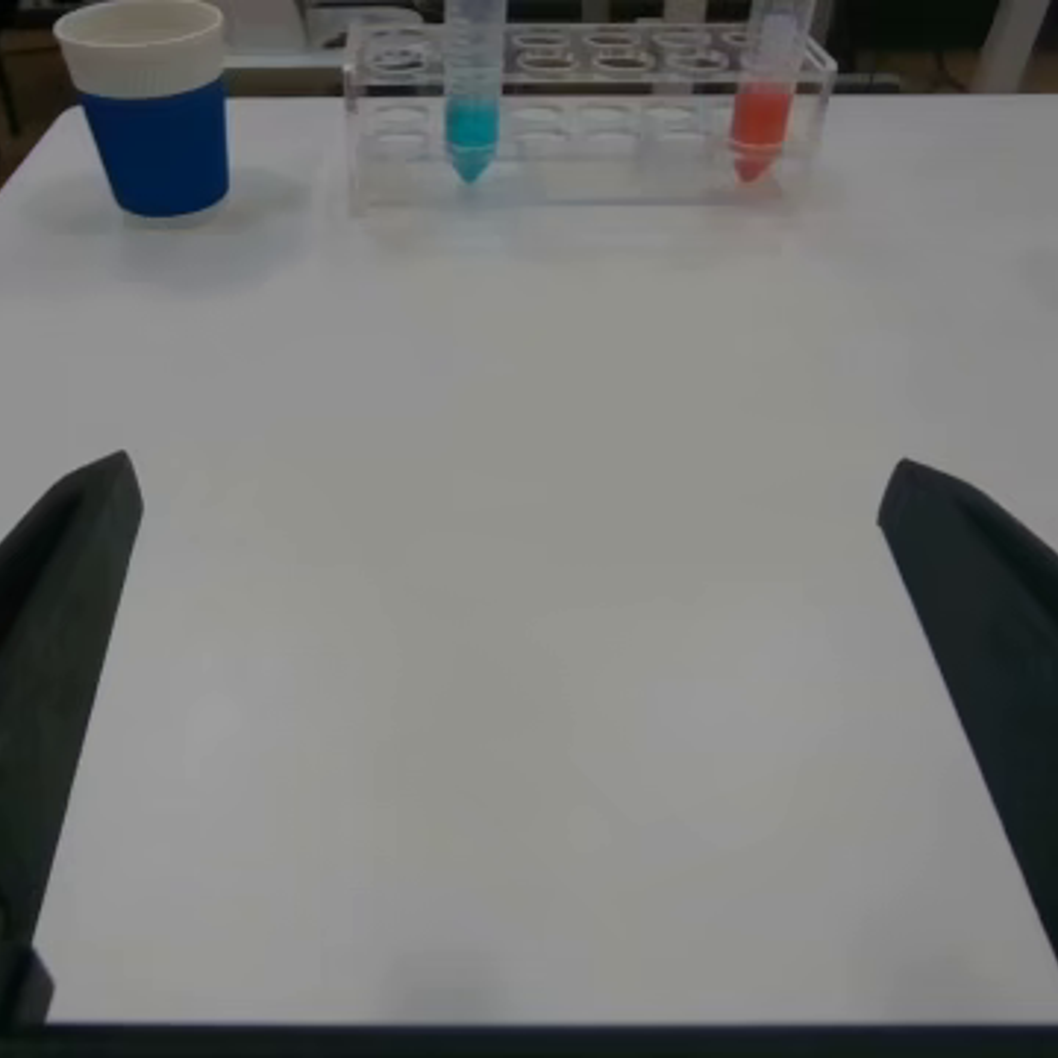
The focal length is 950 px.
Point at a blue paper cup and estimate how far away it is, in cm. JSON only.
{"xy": [142, 45], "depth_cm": 41.2}
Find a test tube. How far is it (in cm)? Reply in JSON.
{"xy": [468, 48], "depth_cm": 44.7}
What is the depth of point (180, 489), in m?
0.339
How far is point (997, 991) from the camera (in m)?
0.214
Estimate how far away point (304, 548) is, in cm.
31.8
